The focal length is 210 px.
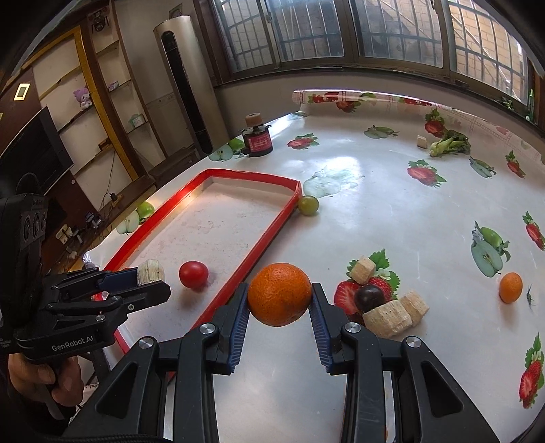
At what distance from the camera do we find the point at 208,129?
1734mm

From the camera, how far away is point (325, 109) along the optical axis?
1.770 ft

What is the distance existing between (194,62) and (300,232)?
196.7 centimetres

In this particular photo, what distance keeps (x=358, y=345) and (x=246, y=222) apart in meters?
0.236

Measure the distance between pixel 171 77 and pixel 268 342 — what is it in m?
2.099

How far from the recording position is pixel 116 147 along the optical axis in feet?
4.559

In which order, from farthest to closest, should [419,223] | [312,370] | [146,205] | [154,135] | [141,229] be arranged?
1. [154,135]
2. [146,205]
3. [141,229]
4. [419,223]
5. [312,370]

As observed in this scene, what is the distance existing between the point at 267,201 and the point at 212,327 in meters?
0.244

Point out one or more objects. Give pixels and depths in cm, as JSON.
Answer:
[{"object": "dark grape", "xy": [370, 296], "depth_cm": 16.1}, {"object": "black jar", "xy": [257, 136], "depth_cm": 39.6}, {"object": "green-yellow tomato", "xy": [308, 204], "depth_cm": 26.3}]

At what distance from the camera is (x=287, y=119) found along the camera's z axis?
55.3 cm

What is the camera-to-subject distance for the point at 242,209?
1.002 feet

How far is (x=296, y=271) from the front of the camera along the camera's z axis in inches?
4.35

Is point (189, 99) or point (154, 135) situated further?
point (154, 135)

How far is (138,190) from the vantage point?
153.7cm

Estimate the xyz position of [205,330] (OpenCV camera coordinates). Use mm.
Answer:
(-30, 40, 77)

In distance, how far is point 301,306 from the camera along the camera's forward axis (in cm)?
10.3

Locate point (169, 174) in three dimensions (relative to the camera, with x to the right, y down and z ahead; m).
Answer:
(-0.791, -0.439, 1.346)

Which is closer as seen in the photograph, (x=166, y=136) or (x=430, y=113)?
(x=430, y=113)
